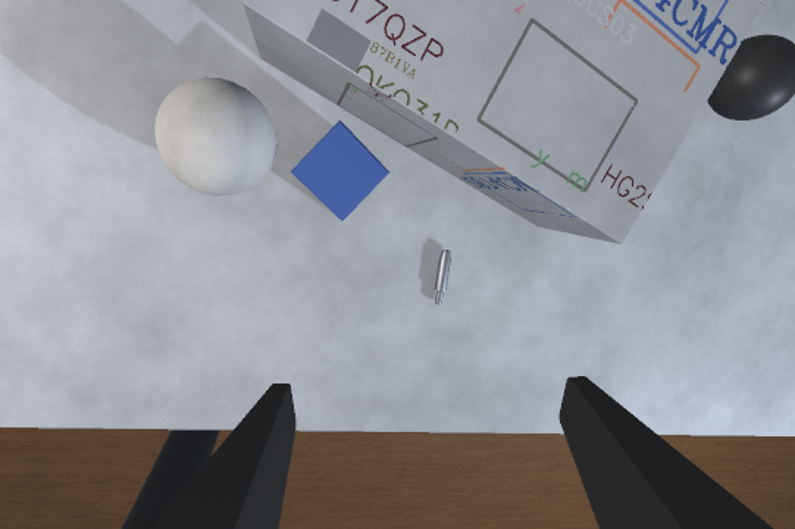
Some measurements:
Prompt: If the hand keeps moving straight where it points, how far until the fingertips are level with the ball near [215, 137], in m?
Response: About 0.15 metres

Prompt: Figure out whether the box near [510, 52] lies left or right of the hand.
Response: Right

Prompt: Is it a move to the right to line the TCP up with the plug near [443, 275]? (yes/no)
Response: Yes

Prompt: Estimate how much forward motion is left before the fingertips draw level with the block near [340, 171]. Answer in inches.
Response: About 7 inches

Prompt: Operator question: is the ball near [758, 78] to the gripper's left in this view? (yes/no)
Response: No

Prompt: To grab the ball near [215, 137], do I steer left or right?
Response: Left

